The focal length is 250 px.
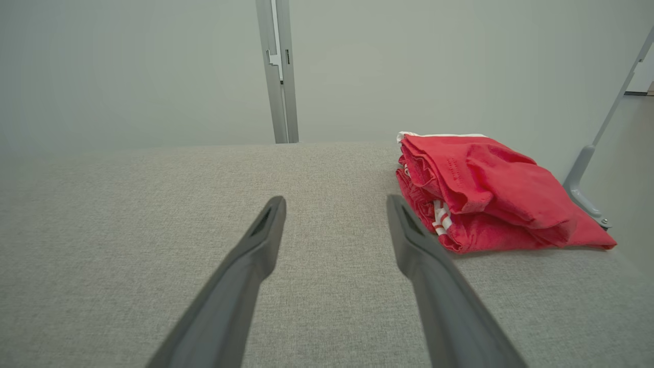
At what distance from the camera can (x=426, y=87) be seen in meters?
0.71

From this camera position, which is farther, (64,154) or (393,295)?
(64,154)

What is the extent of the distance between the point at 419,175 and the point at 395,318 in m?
0.14

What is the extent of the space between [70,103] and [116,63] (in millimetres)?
216

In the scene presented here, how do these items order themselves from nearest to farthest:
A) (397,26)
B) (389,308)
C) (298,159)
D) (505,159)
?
(389,308) < (505,159) < (298,159) < (397,26)

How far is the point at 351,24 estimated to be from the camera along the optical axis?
63.4cm

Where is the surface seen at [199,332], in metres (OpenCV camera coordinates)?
(-0.029, 0.034, 0.057)

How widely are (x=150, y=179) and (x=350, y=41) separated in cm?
56.7

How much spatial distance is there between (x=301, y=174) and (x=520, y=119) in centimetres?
75.5

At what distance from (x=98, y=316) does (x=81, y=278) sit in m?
0.05

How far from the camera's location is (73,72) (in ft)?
2.19

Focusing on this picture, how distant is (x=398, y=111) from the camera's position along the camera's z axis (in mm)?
748

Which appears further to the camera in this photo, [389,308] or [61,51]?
[61,51]

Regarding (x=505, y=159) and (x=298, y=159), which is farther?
(x=298, y=159)

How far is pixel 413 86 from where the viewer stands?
0.71 meters

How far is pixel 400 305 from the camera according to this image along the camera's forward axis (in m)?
0.20

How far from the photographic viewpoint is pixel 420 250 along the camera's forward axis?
0.258 ft

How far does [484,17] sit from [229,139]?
77.4 cm

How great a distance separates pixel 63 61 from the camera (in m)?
0.65

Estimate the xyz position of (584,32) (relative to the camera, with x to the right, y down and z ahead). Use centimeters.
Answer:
(66.8, -39.5, 61.3)

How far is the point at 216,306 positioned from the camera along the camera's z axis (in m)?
0.06

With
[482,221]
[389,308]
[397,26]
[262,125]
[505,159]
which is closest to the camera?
[389,308]

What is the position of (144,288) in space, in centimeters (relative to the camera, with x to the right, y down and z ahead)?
(-15.7, 8.9, 21.2)
